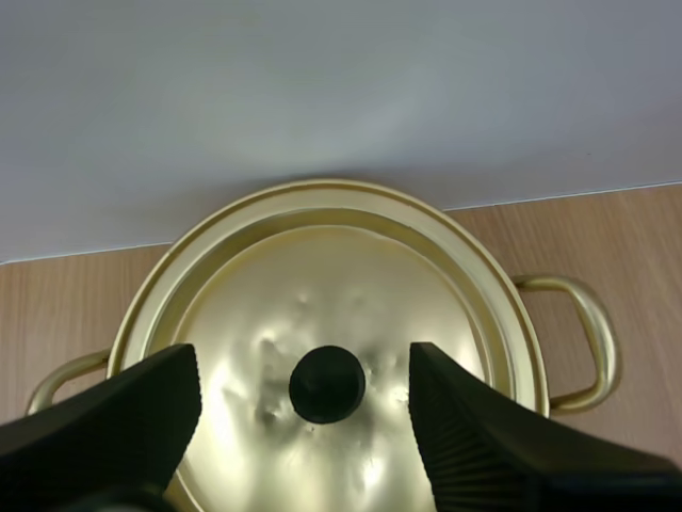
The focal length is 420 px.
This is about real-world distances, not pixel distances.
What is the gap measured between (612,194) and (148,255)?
0.942ft

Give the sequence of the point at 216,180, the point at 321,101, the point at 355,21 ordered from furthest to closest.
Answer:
the point at 216,180
the point at 321,101
the point at 355,21

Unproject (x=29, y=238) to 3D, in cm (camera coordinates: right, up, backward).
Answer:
(-17.2, 0.9, -22.1)

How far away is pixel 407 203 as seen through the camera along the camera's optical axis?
0.578 feet

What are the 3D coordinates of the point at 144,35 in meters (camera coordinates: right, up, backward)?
(-0.048, 0.051, -0.096)

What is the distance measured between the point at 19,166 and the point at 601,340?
0.213m

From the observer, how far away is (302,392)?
155 mm

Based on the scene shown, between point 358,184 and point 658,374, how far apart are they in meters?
0.200

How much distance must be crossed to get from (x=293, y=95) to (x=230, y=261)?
83 millimetres

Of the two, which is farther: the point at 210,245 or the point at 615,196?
the point at 615,196

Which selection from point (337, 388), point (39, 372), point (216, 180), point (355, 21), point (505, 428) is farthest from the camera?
point (39, 372)

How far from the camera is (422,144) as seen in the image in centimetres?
16.5

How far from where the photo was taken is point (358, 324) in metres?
0.168

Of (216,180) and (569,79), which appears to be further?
(216,180)

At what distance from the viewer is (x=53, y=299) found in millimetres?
250

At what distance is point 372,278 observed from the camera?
175 millimetres

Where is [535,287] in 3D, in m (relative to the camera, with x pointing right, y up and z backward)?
(0.075, -0.013, -0.165)

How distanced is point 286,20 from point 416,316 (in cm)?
11.7

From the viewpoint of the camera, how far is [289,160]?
16.7 centimetres

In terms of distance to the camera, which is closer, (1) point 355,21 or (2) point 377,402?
(1) point 355,21

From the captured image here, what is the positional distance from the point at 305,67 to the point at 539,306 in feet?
0.632

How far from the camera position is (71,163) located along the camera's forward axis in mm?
149

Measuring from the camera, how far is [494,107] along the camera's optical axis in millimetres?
143
